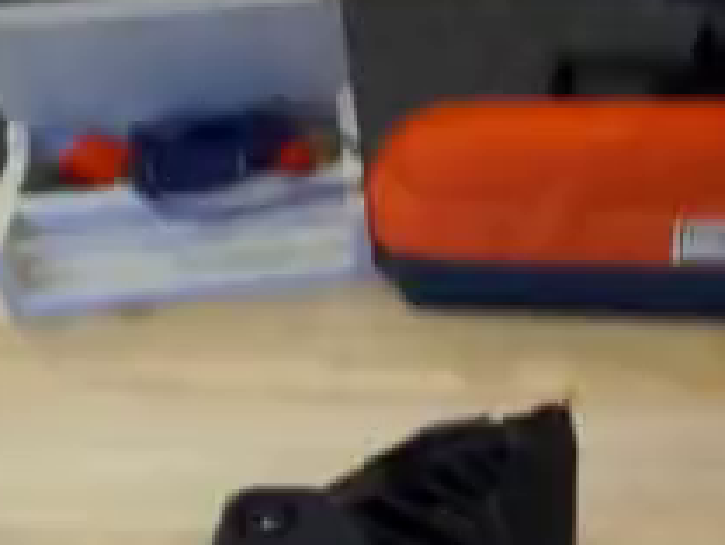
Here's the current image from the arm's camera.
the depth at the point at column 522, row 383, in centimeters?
58.5
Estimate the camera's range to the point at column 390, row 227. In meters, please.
0.624
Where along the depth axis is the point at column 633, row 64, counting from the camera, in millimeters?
2606
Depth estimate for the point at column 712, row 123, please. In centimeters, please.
57.8
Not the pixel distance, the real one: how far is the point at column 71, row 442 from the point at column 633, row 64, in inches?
86.2
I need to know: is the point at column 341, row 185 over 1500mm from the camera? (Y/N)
N
